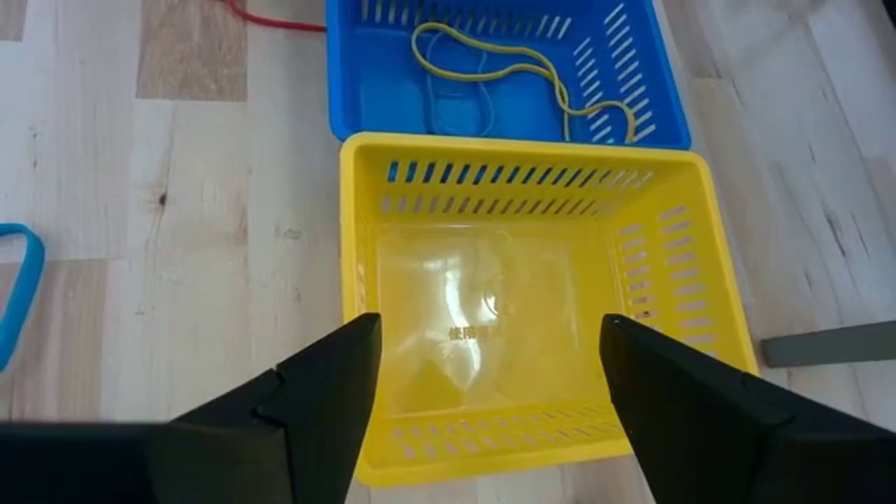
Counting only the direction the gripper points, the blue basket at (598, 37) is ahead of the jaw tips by 0.175 m.
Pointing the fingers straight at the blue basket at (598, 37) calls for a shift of 0.070 m right and 0.079 m up.
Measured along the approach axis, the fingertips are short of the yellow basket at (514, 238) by 0.115 m.
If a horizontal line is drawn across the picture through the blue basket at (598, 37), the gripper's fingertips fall below it.
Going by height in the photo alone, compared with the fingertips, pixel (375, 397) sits lower.
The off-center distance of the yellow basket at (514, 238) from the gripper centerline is 0.022 m right.
